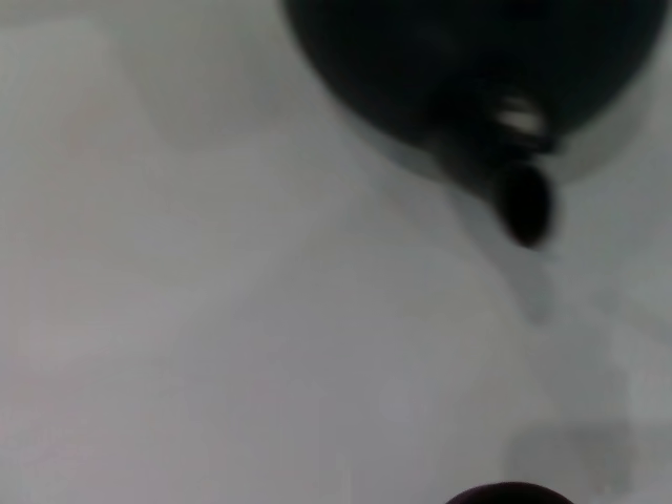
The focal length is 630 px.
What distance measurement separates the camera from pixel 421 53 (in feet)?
0.622

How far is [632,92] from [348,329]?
14.3cm

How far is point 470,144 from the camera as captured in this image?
0.544 feet

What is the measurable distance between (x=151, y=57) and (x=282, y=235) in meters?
0.082

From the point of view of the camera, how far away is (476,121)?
169mm

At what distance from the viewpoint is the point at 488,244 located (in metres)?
0.224

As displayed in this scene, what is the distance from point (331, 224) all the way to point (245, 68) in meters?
0.067

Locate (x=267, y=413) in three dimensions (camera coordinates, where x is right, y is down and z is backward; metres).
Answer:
(-0.024, 0.050, -0.201)

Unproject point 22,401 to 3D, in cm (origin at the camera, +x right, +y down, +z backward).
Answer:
(-9.8, 4.5, -19.6)

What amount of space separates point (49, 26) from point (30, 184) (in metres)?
0.061

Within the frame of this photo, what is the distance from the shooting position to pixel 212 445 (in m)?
0.197

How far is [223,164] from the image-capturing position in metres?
0.223

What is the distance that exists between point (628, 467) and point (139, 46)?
0.725ft

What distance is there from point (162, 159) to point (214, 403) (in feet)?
0.282

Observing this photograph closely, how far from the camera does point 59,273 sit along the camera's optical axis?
208mm

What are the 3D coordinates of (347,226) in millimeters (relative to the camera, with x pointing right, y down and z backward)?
(1, -10, -221)

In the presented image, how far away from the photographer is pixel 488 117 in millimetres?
168

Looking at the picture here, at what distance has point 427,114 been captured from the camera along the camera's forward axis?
7.59 inches
